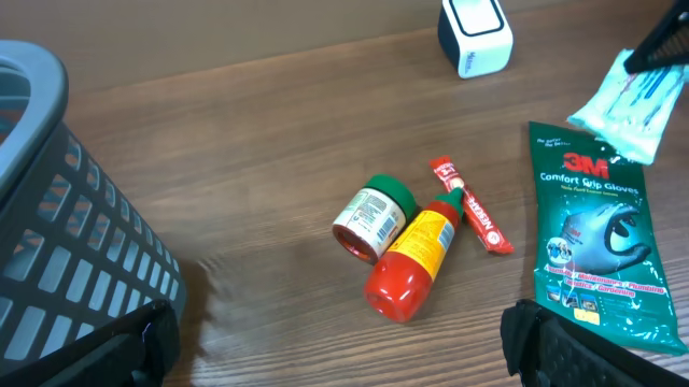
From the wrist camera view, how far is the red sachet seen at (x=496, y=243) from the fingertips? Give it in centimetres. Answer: 35.6
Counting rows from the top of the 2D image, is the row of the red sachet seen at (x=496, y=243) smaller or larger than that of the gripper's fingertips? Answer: smaller
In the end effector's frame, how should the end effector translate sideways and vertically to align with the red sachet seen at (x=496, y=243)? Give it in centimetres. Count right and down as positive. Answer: [17.6, 15.6]
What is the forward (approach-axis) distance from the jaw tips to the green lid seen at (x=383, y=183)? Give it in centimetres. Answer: 28.9
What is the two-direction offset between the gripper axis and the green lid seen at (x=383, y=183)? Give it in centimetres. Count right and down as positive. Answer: [4.4, 9.0]
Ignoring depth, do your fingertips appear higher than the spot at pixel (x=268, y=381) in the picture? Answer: yes
